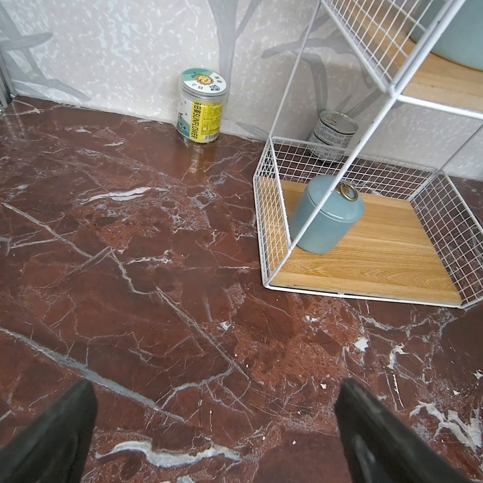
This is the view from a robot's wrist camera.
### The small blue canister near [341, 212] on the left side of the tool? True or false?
false

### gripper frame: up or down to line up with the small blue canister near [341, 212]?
down

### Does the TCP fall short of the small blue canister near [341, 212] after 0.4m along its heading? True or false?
false

